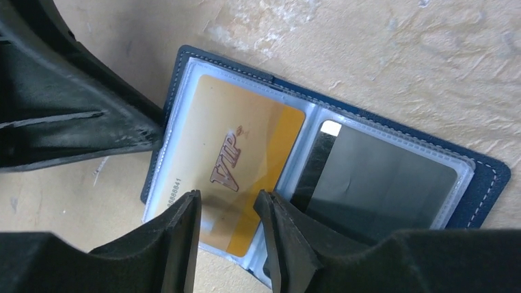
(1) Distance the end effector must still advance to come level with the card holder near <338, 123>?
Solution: About 1.4 cm.
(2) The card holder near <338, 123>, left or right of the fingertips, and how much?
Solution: 4.9 cm right, more or less.
